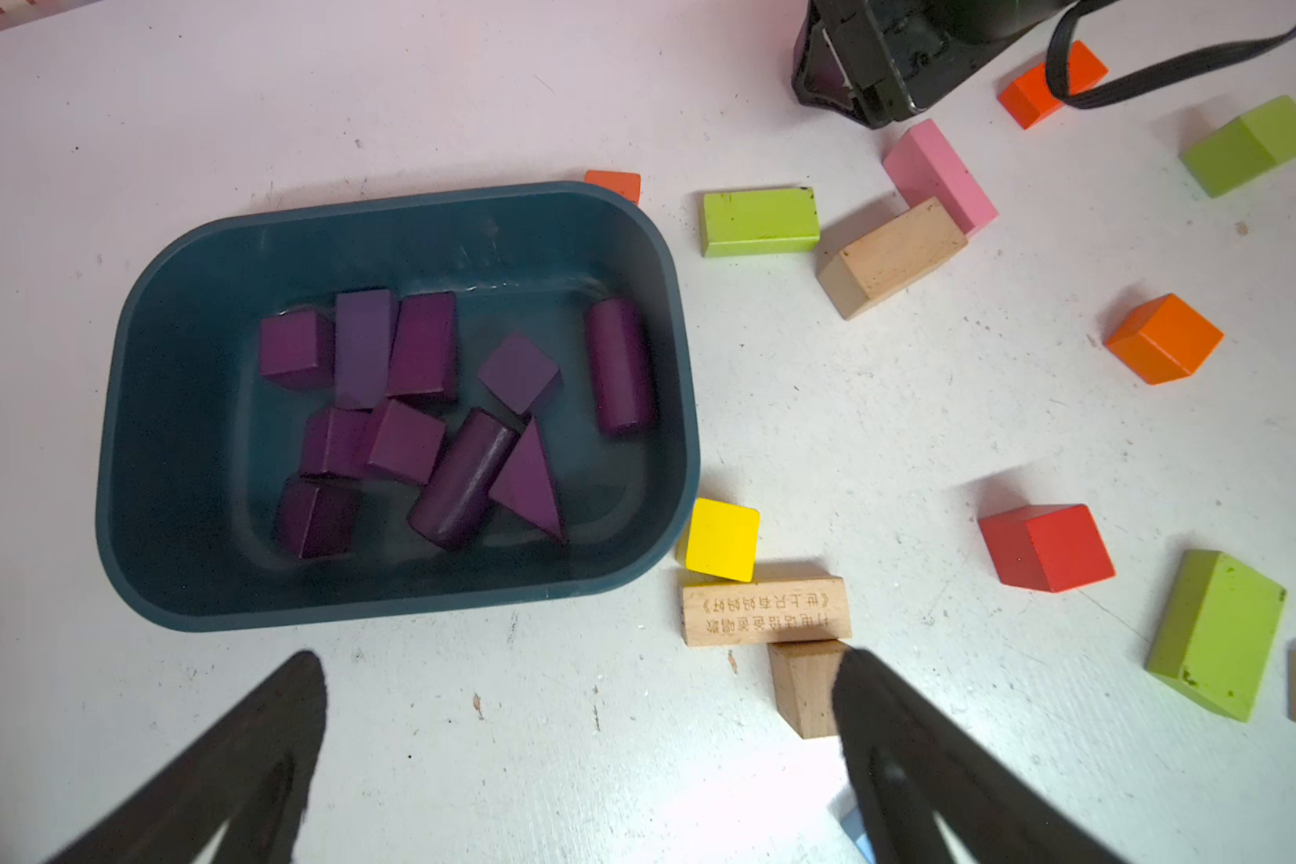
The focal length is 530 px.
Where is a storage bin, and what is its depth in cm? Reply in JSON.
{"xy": [149, 428], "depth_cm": 23.1}
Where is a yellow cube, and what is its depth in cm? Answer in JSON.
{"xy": [718, 539], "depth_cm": 23.2}
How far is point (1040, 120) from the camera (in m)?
0.304
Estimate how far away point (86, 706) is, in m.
0.255
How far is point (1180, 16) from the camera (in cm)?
31.8
